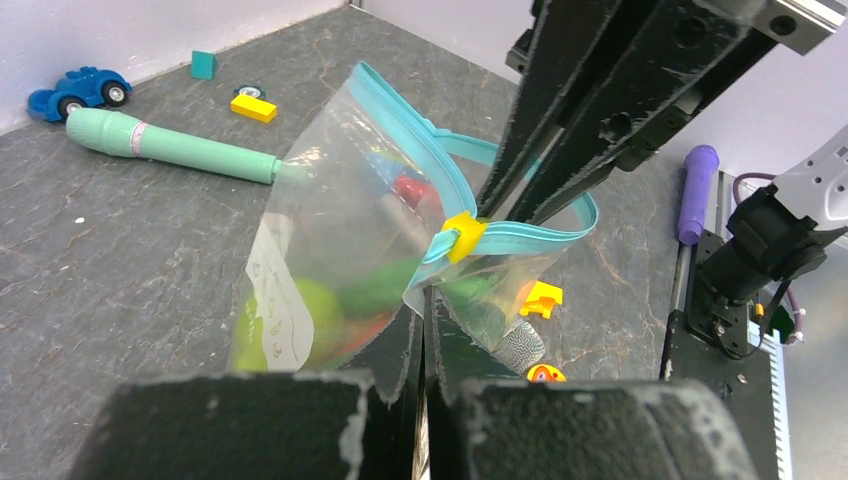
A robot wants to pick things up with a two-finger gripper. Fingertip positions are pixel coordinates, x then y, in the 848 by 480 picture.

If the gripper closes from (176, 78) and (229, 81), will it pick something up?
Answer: No

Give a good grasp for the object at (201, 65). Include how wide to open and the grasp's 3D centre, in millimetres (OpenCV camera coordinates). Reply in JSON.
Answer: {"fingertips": [[183, 67], [226, 70]], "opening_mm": 53, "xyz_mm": [-307, -233, 583]}

